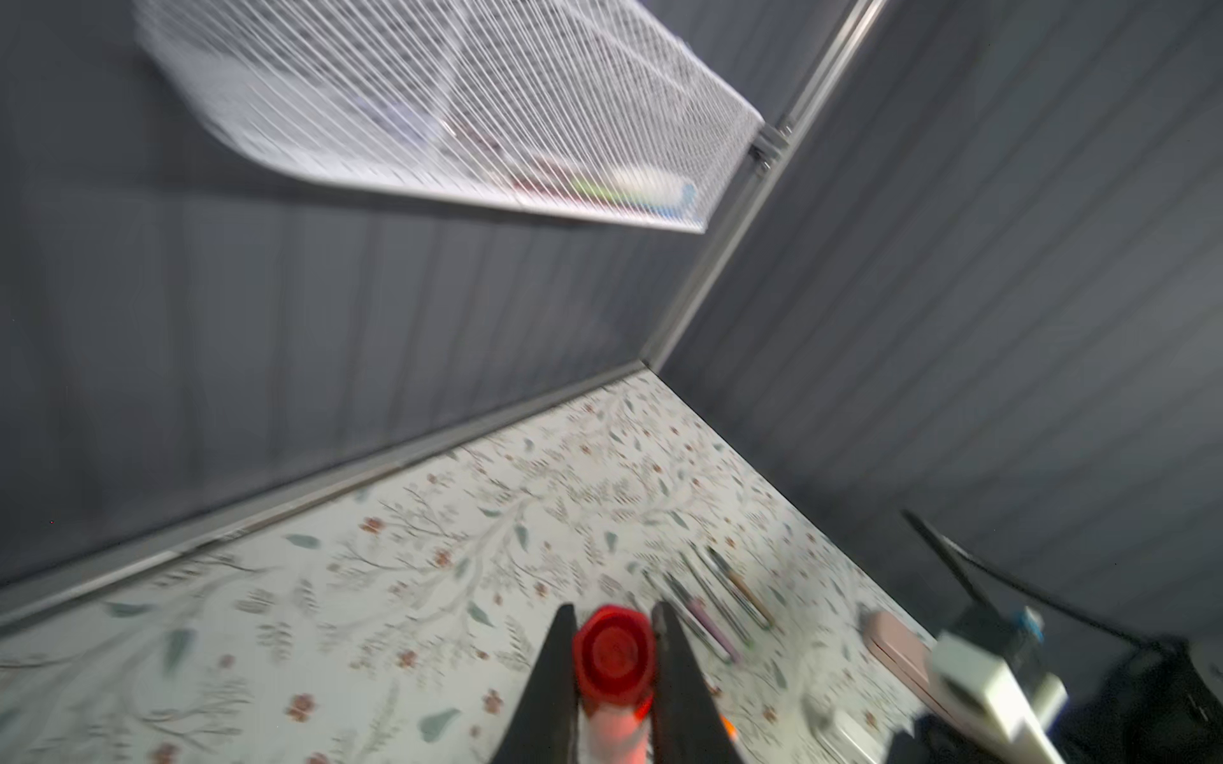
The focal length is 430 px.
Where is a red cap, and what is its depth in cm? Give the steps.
Position in the image: (613, 643)
Opposite edges: (572, 650), (655, 659)
Size in pixels = √((655 − 572)² + (659 − 650)²) = 83 px
True size ≈ 1.5 cm
Depth = focal length × true size / size in pixels = 430 × 1.5 / 83 = 7.8 cm
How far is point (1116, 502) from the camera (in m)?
0.60
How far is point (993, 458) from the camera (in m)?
0.67
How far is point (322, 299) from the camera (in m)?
0.34
